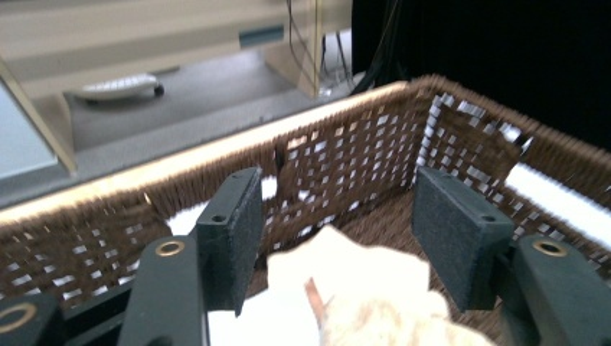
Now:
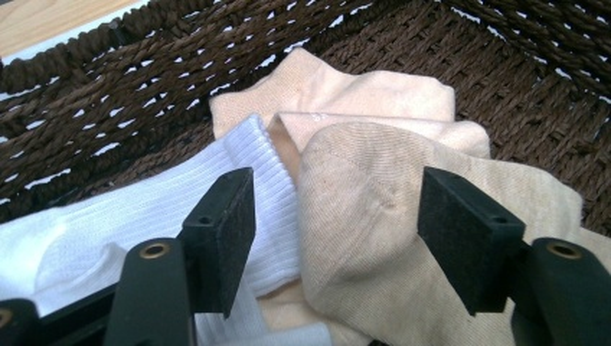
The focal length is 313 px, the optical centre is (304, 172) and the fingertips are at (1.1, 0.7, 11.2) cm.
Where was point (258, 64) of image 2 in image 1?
[300, 233]
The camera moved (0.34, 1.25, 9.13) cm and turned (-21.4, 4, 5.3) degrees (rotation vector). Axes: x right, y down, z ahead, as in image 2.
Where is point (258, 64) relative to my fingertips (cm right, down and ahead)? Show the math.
Match in image 1: (300, 233)
Lens distortion: small
Corrected for the turn = (300, 233) rotated by (21.4, -4, -5.3) degrees = (278, 116)
Shift in y = 116 − 64 = 52 px
Pixels from centre = 116 − 172 = -56 px
Depth = (focal length × move down − pixels from centre × move ahead) / shift = (313 × 1.25 − (-56) × 9.13) / 52 = (391.25 − (-511.28)) / 52 = 902.53 / 52 = 17.4 cm
Right of the camera = (x − centre x) × depth / focal length = (258 − 304) × 17.4 / 313 = -2.6 cm
Down from the camera = (y − centre y) × depth / focal length = (64 − 172) × 17.4 / 313 = -6.0 cm
From the fingertips = (right, down, depth) − fingertips = (-2.6, -6.0, 17.4) − (1.1, 0.7, 11.2) = (-3.7, -6.7, 6.2) cm
Would the fingertips close on that exact spot? no
